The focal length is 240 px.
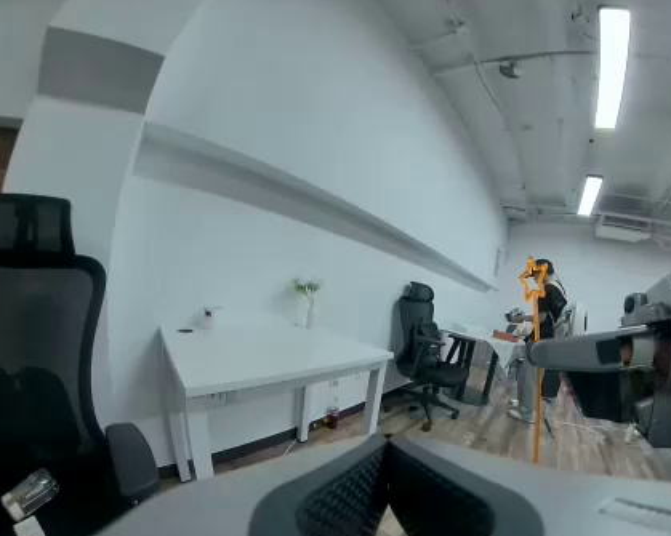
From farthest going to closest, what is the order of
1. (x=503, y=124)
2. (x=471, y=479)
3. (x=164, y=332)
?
(x=503, y=124)
(x=164, y=332)
(x=471, y=479)

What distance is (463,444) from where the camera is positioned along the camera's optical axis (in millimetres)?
1287

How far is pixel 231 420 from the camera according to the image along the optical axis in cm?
107.7

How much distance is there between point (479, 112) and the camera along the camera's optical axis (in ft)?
7.388

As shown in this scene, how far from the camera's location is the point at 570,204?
3.158m

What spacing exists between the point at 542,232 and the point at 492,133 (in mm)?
2780

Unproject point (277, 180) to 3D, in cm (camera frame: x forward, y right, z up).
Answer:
(121.3, -28.8, 43.7)

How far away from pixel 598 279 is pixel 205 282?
5619 millimetres

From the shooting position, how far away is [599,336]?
0.113 m

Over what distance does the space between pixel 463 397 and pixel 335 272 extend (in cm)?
194.9

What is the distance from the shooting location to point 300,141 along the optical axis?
1.139 meters

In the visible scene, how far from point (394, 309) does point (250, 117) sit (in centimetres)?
165.0

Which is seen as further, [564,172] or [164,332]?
[564,172]

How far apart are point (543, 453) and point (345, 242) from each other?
2.198m

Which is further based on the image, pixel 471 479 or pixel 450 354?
pixel 450 354

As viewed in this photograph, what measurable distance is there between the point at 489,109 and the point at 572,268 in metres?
3.463

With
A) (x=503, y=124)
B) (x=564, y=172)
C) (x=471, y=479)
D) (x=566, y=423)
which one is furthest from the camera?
(x=564, y=172)

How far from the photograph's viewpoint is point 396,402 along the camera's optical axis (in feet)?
6.311

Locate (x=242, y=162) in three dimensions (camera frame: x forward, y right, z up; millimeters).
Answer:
(1052, -411, 466)

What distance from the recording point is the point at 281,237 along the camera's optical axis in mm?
1283

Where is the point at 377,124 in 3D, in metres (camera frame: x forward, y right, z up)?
(1.482, 0.235, 0.938)

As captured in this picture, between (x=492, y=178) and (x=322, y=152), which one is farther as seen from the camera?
(x=492, y=178)

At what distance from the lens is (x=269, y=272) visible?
1.245 meters
